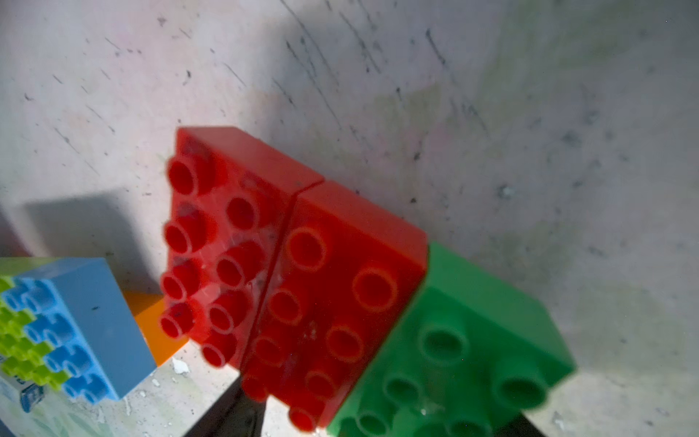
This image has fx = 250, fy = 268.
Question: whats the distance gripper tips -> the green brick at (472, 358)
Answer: About 2.2 in.

